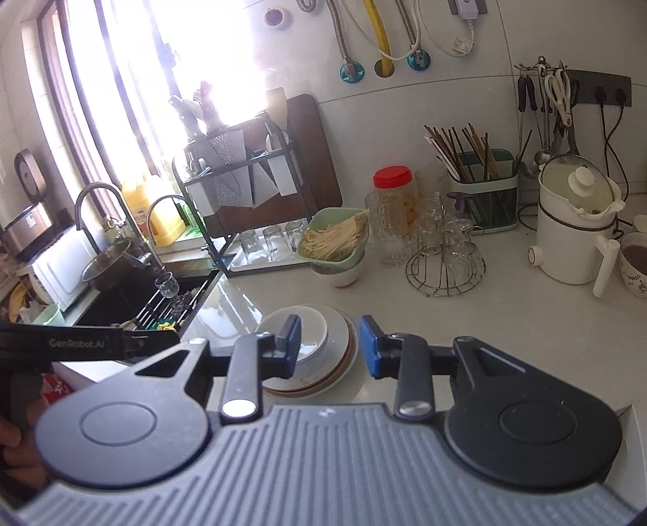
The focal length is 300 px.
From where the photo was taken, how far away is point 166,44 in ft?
2.146

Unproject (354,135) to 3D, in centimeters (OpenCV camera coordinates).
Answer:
(6.4, -27.7, 69.4)

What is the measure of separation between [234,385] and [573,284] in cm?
62.6

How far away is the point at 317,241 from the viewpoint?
60.9 cm

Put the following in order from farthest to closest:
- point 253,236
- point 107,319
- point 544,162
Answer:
1. point 107,319
2. point 253,236
3. point 544,162

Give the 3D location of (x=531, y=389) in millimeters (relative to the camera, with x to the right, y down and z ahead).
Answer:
(49, 34, 54)

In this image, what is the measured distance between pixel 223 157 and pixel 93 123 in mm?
903

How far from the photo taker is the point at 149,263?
95.1 centimetres

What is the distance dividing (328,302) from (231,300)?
25.9 cm

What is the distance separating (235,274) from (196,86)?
1.638 feet

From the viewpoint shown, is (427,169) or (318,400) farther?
(427,169)

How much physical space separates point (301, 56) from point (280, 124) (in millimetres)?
193

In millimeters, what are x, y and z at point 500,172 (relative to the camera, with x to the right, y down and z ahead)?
(397, -175, 594)

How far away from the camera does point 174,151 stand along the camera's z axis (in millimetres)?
959

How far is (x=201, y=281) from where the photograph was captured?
87.5 centimetres

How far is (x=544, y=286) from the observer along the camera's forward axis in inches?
18.34

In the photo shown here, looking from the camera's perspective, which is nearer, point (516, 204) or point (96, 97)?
point (516, 204)

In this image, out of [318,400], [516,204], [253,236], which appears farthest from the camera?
[253,236]

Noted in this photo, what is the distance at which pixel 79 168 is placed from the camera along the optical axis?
1.066 meters

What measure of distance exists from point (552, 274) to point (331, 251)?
0.451 metres

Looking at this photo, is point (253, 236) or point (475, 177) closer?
point (475, 177)

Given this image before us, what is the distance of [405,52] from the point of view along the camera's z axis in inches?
21.46

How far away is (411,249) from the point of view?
2.137ft
